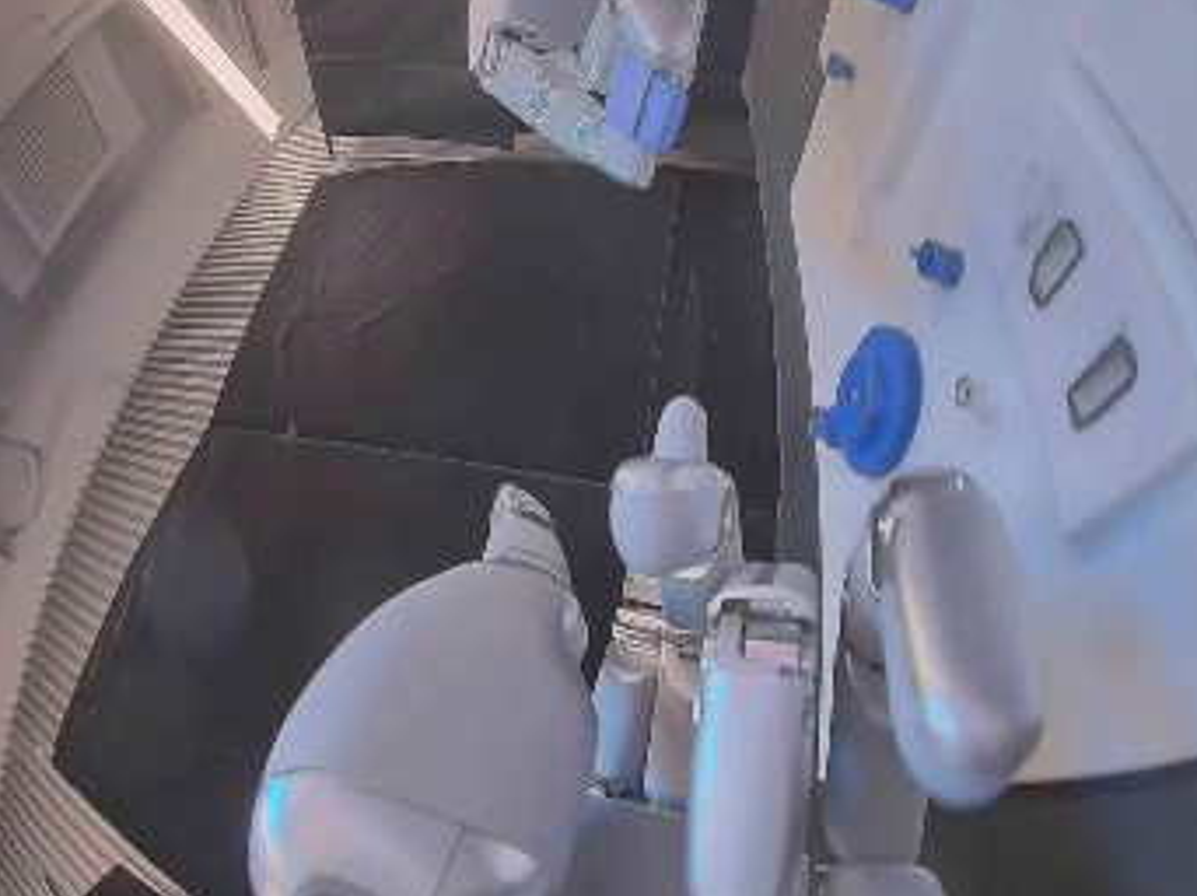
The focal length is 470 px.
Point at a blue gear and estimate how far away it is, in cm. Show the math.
Position in the image: (869, 397)
Opposite edges: (847, 462), (911, 341)
Size in the image = sqrt((911 - 847)^2 + (462 - 341)^2) = 137 px
Physical size ≈ 5.8 cm
Distance from the camera = focal length * physical size / size in the image = 470 * 5.8 / 137 = 19.9 cm
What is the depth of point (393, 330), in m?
0.962
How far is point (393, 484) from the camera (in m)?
0.838
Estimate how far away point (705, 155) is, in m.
1.131
